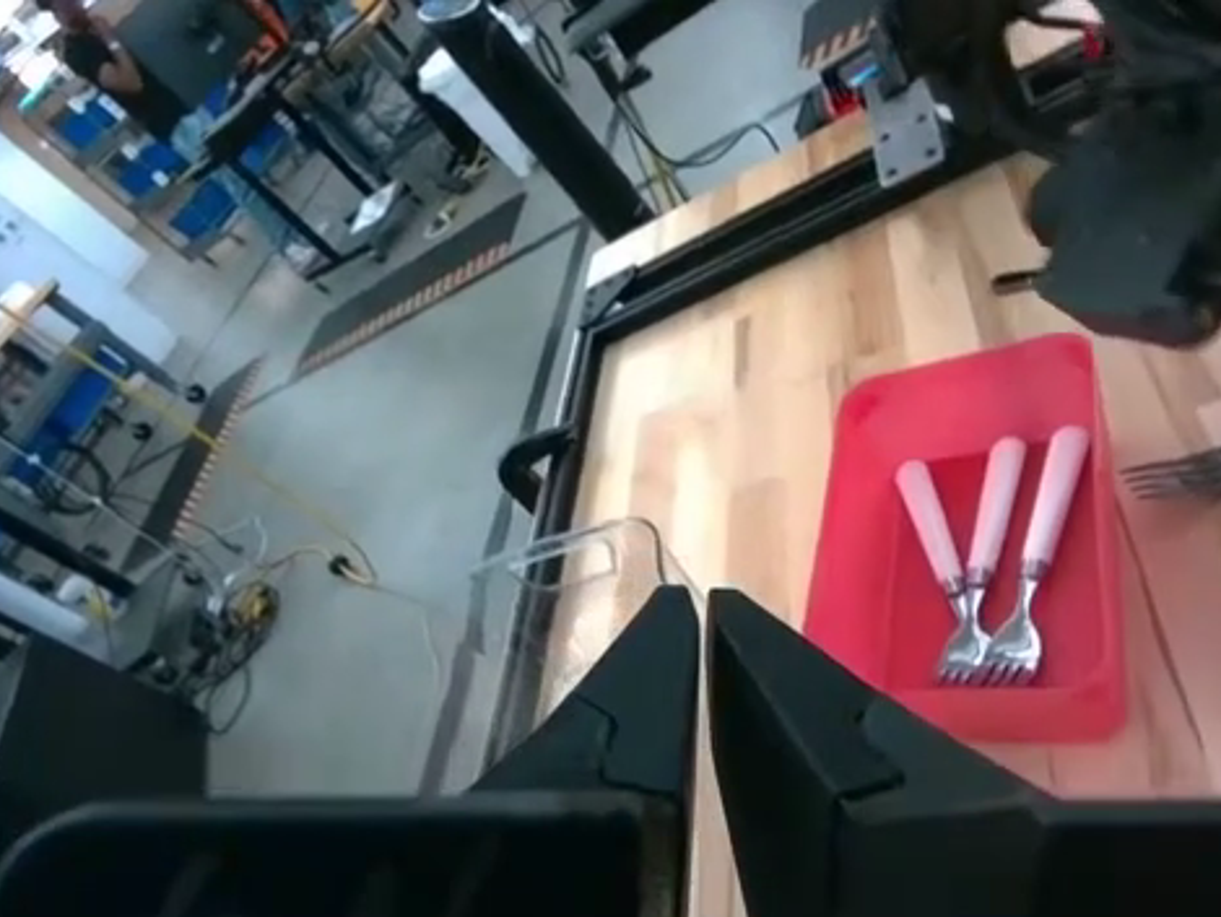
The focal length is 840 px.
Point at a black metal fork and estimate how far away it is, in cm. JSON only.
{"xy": [1206, 476], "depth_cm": 38.2}
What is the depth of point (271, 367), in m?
4.464
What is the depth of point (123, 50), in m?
3.588
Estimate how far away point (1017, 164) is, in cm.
59.3
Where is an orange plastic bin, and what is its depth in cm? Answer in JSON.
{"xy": [931, 414], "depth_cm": 45.4}
